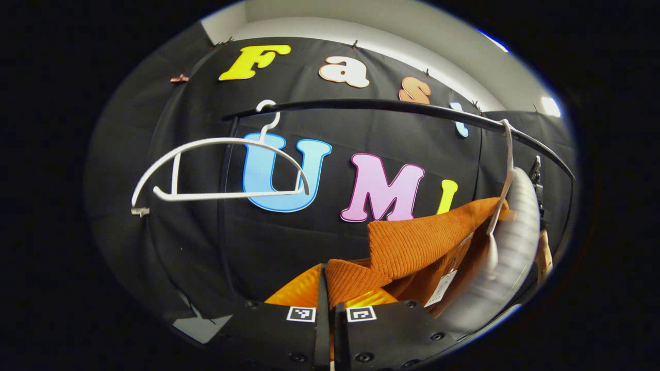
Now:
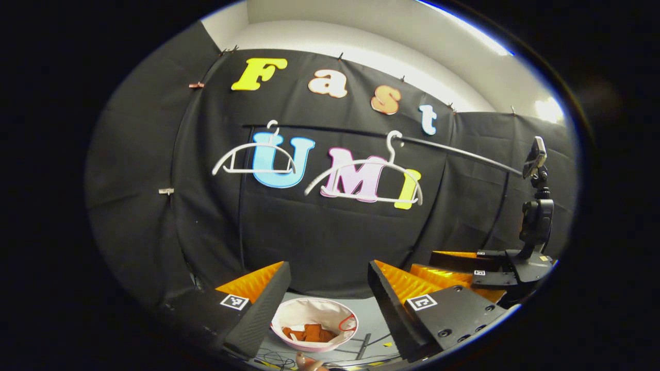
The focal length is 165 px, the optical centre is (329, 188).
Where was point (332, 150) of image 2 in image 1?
[356, 157]
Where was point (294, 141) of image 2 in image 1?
[301, 144]
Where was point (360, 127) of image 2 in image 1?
[389, 126]
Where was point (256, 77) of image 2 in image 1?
[250, 64]
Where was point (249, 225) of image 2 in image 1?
[244, 260]
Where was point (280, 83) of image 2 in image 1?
[281, 71]
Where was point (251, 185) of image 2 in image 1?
[242, 208]
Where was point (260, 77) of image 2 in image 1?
[255, 64]
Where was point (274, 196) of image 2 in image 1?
[277, 222]
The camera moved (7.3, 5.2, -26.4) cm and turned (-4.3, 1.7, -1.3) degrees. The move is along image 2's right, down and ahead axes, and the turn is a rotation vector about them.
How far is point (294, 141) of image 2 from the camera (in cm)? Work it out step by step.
Match in image 1: (301, 144)
Lens distortion: too large to triangulate
Estimated depth ≈ 81.3 cm
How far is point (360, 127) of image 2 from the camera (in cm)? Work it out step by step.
Match in image 1: (389, 126)
Lens distortion: too large to triangulate
Estimated depth ≈ 88.0 cm
